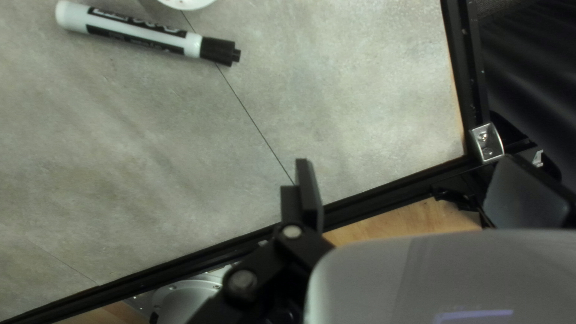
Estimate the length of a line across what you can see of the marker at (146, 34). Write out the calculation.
Real size ≈ 1.5 cm
Edges: (144, 46), (150, 22)
Size in pixels = sqrt((150 - 144)^2 + (46 - 22)^2) = 25 px
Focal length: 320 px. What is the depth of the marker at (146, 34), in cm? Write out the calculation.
Distance from the camera = focal length * real size / size in pixels = 320 * 1.5 / 25 = 19.2 cm
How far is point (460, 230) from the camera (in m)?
0.361
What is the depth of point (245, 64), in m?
0.241
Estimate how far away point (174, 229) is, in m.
0.340
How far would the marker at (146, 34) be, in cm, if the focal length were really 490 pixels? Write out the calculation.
Distance from the camera = focal length * real size / size in pixels = 490 * 1.5 / 25 = 29.4 cm
